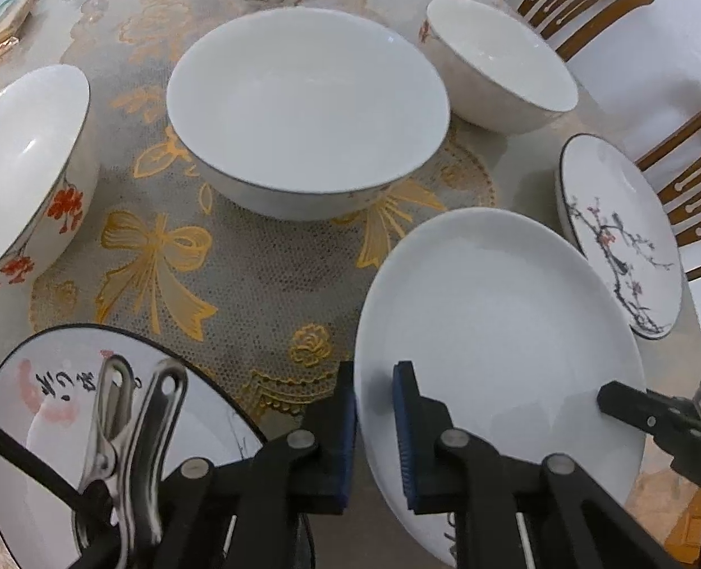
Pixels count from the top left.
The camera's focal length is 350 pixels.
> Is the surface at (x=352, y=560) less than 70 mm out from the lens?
Nope
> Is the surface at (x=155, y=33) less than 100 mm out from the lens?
Nope
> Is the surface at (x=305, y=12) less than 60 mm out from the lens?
Nope
